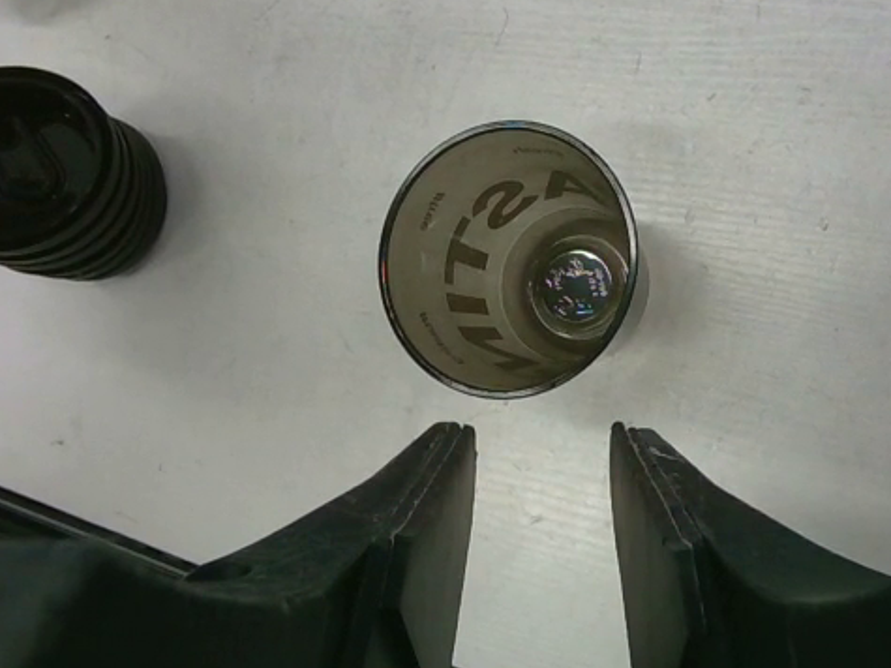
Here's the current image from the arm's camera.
Query: Would the open cup at [507, 265] remain out ahead of the end effector after it moves 9.4 centimeters forward?
Result: yes
Query: does the gripper need to shift left to line up with the open cup at [507, 265]
Result: yes
